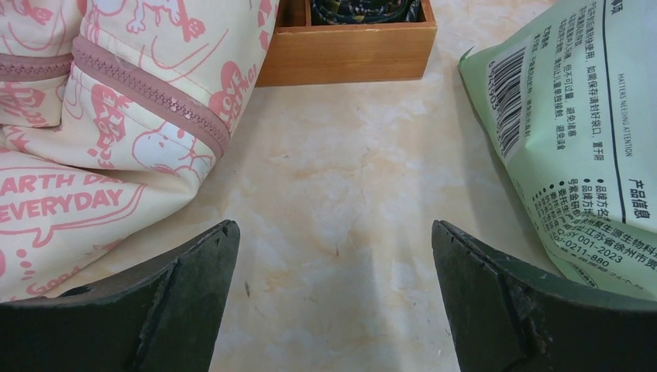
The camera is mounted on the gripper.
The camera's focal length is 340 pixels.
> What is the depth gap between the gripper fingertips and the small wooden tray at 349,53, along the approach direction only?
14.9 centimeters
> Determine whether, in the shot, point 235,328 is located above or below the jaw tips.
below
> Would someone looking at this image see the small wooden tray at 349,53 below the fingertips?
no
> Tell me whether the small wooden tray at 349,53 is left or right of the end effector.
right
